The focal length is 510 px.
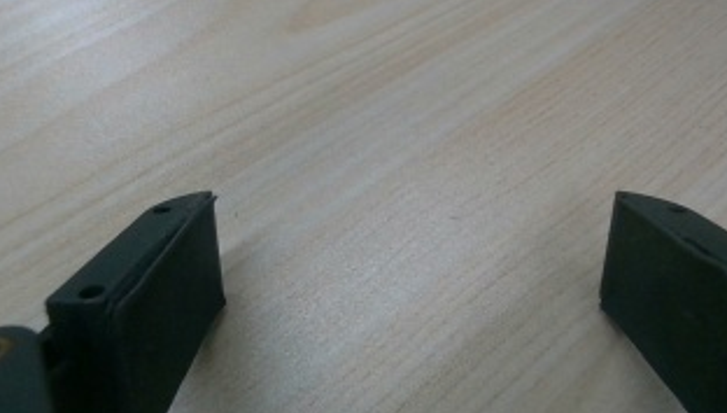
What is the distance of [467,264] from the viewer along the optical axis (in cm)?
11.0

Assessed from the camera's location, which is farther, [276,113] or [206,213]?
[276,113]

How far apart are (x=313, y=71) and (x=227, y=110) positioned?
0.082ft

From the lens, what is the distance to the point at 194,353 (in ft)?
0.265

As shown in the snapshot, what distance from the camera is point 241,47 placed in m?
0.137

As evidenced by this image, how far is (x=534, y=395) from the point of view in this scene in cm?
9.8

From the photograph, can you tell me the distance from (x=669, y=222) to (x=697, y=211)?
0.158ft

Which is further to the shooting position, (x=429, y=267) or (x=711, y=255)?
(x=429, y=267)

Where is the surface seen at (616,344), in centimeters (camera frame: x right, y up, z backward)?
(5.1, -2.8, -10.2)

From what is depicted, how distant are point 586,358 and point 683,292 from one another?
0.106 feet

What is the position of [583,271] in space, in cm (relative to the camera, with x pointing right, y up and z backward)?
(4.8, -1.4, -10.9)

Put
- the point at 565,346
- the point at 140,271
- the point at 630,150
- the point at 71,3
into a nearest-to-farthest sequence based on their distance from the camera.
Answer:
the point at 140,271
the point at 565,346
the point at 630,150
the point at 71,3

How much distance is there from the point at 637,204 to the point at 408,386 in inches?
2.10

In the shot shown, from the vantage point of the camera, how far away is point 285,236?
11.3 centimetres

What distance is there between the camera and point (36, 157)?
12.1cm

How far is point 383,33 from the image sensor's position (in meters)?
0.140

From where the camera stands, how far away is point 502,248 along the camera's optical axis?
0.112 metres

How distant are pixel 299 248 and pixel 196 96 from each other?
0.051 m

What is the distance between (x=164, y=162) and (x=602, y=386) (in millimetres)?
107

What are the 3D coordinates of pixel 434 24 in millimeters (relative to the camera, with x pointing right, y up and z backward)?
(20, 52, -142)

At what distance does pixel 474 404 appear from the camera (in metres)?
0.097

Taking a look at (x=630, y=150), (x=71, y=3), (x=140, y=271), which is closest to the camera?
(x=140, y=271)

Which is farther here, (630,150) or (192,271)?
(630,150)
